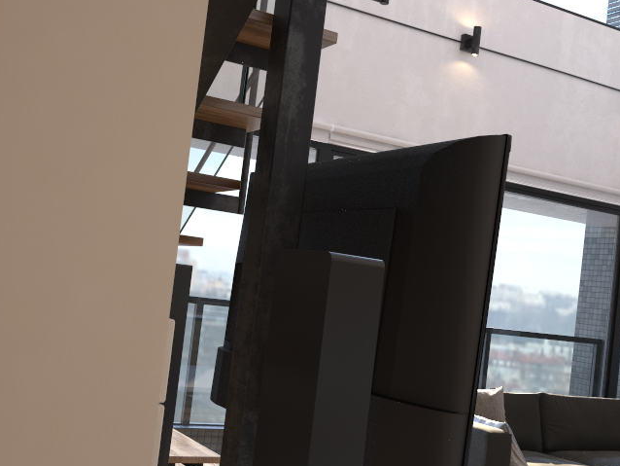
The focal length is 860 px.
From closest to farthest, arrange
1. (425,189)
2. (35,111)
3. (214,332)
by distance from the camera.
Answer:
(35,111)
(425,189)
(214,332)

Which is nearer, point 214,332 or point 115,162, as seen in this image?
point 115,162

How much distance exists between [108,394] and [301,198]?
164 centimetres

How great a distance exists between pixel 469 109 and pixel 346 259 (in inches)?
189

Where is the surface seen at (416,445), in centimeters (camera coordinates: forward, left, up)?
(171, -21, -42)

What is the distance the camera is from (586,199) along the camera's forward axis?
623 cm

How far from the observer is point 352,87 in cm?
523

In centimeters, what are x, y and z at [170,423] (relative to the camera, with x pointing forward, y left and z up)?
(351, 57, -78)

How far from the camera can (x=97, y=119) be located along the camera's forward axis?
52 cm

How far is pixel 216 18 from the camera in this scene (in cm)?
192

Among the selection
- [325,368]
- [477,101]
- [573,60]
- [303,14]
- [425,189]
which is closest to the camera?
[325,368]

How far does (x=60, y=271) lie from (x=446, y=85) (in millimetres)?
5245

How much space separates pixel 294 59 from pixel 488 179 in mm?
656

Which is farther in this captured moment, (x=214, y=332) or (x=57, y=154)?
(x=214, y=332)

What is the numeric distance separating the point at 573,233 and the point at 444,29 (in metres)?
1.80

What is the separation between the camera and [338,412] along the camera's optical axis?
3.41ft

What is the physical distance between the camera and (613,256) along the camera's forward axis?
21.0 ft

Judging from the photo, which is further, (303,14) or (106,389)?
(303,14)

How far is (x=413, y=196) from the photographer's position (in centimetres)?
186

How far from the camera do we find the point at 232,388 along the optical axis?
2143mm

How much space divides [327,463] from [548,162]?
5273 millimetres

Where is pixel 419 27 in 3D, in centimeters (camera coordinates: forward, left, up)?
(546, -69, 129)

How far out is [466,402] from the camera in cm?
170
